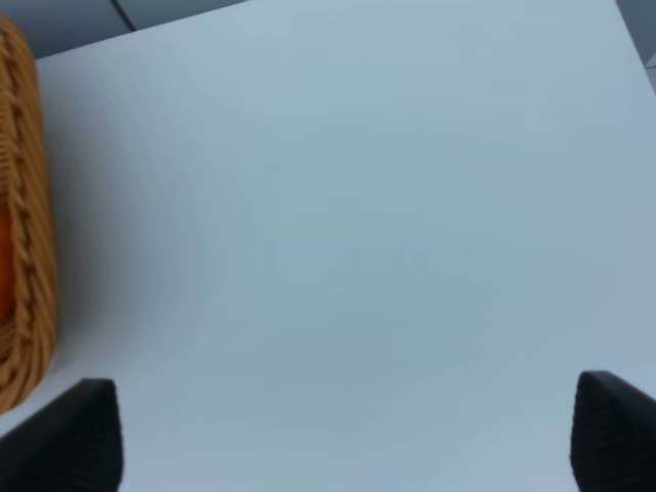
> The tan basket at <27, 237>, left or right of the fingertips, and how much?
Left: 13.4 centimeters
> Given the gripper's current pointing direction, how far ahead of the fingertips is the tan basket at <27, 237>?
Around 16.8 centimeters
